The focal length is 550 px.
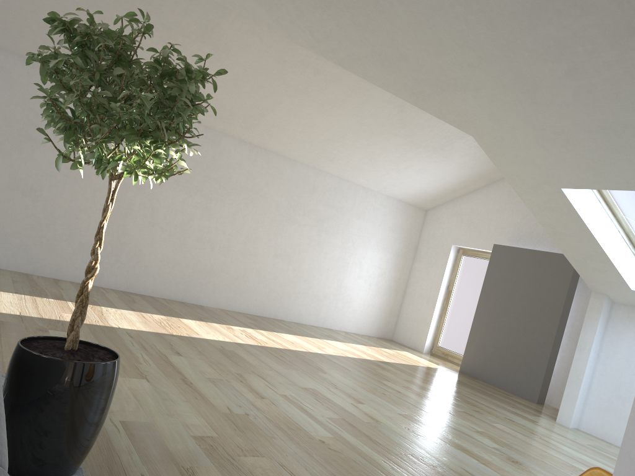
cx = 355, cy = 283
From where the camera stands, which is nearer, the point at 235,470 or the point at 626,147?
the point at 235,470

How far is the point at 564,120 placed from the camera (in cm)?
443

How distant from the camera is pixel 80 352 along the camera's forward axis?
2.44 meters

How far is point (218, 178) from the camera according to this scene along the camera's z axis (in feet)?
28.9

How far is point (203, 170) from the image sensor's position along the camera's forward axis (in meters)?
8.66

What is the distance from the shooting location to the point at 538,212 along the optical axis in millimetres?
5972

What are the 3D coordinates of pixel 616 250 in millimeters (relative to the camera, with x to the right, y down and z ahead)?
(2855, -367, 6019)

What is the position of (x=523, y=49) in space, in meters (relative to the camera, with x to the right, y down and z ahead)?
(1.22, -1.70, 4.01)

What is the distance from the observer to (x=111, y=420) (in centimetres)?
320

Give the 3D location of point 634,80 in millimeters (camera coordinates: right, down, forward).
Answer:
(1866, -1363, 3688)

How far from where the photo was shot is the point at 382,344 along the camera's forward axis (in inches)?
404

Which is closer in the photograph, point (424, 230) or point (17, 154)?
point (17, 154)

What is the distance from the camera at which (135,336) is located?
5.52m

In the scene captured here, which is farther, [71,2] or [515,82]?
[71,2]

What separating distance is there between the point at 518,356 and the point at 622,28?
582 cm

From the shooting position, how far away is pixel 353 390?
5722mm

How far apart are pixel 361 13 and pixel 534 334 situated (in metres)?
5.46

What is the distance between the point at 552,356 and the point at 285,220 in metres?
4.89

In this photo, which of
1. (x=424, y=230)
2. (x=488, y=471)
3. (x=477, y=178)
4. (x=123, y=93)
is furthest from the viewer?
(x=424, y=230)

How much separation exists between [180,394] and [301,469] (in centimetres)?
129

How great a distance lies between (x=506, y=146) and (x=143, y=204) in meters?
5.52

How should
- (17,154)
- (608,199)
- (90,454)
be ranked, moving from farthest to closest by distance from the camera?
(17,154) > (608,199) > (90,454)

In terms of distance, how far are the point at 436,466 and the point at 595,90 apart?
2.94m
